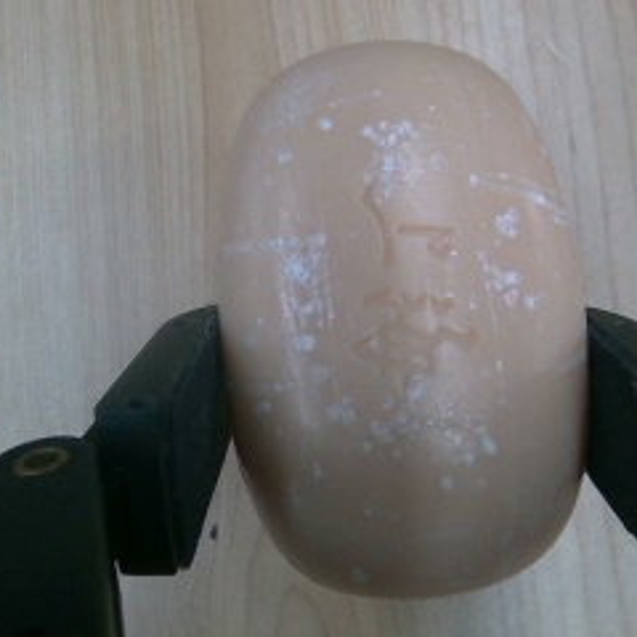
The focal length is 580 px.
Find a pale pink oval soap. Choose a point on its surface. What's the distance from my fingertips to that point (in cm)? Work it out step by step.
Where the fingertips would meet: at (397, 362), depth ~ 11.2 cm
Pale pink oval soap: at (404, 341), depth ~ 7.3 cm
Ahead = object depth - fingertip depth = 7.3 - 11.2 = -3.9 cm
Right of the fingertips ~ -0.2 cm
Down from the fingertips ~ -0.6 cm
Distance = sqrt(ahead**2 + right**2 + down**2) = sqrt((-3.9)**2 + (-0.2)**2 + (-0.6)**2) = 4.0 cm
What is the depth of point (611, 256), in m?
0.137
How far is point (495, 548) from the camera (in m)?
0.076
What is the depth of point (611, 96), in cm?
14.1
